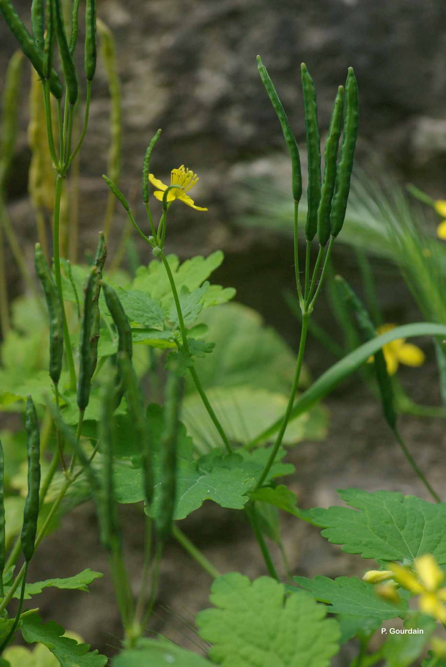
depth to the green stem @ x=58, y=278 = 21.9 centimetres
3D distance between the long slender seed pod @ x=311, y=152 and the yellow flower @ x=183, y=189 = 3.6 centimetres
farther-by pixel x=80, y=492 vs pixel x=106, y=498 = 12.9 centimetres
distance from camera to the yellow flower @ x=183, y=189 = 21.9 centimetres
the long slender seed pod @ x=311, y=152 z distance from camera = 20.4 centimetres
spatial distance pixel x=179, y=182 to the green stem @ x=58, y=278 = 4.1 centimetres
